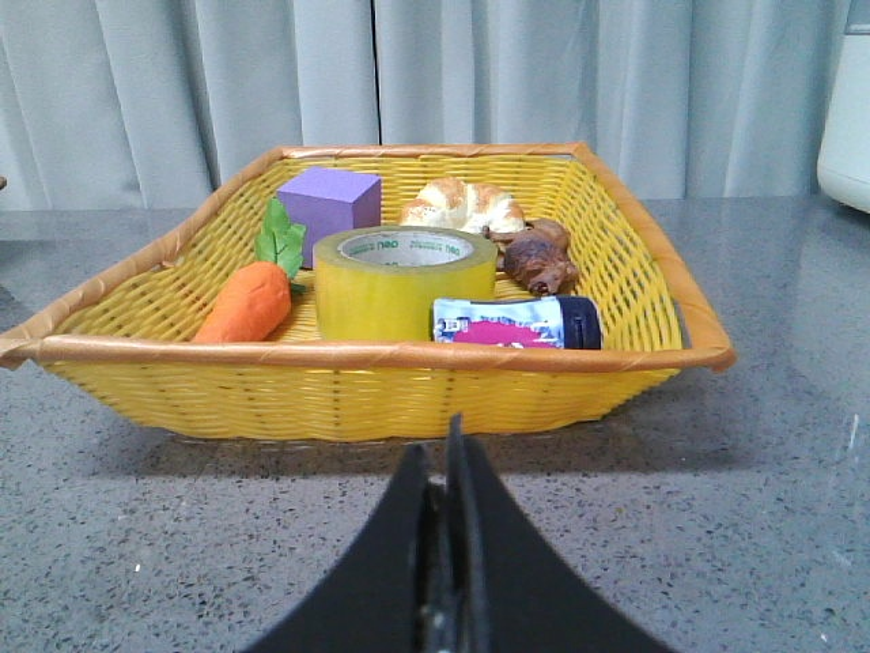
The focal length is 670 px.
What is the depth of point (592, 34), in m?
0.688
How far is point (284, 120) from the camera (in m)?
0.754
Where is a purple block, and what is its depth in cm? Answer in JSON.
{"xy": [331, 200], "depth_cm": 47.6}
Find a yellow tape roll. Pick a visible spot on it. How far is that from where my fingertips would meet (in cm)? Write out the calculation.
Where the fingertips would meet: at (447, 494), depth ≈ 11.7 cm
Yellow tape roll: at (378, 275), depth ≈ 35.4 cm
Ahead = object depth - fingertip depth = 35.4 - 11.7 = 23.7 cm
Right of the fingertips ≈ -3.1 cm
Down from the fingertips ≈ -5.1 cm
Straight-line distance = sqrt(ahead^2 + right^2 + down^2) = sqrt(23.7^2 + (-3.1)^2 + (-5.1)^2) = 24.4 cm
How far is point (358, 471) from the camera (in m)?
0.292
